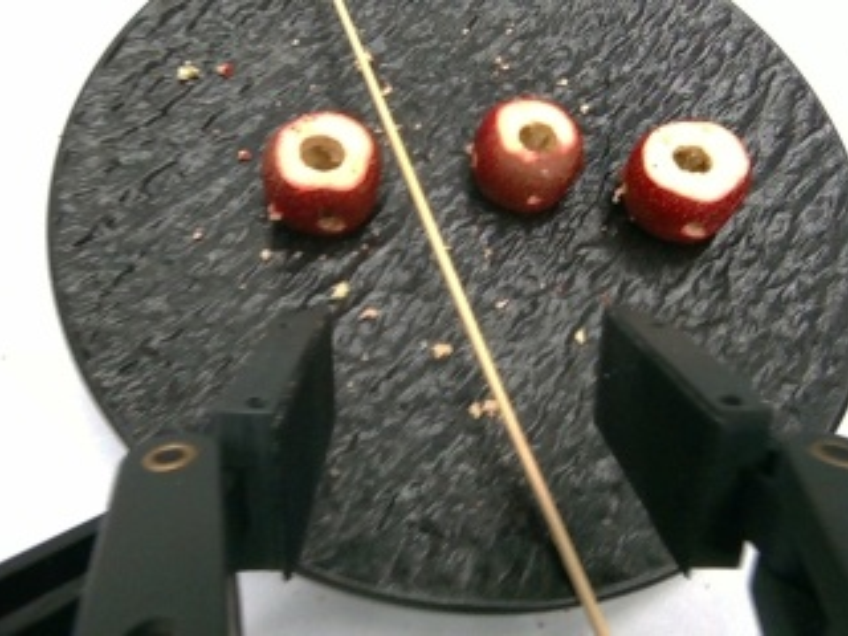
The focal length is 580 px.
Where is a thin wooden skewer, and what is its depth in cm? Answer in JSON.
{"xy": [573, 565], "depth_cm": 11.1}
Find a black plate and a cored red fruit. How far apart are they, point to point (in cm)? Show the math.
Black plate: pixel (430, 536), depth ≈ 11.7 cm
Cored red fruit: pixel (324, 152), depth ≈ 14.5 cm
Gap in the image plane ≈ 9.0 cm
Depth gap = 14.5 - 11.7 = 2.8 cm
Straight-line distance = √(gap in the image plane² + depth gap²) = √(9.0² + 2.8²) = 9.4 cm
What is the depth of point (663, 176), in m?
0.142
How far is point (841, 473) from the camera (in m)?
0.062
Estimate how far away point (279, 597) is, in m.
0.128
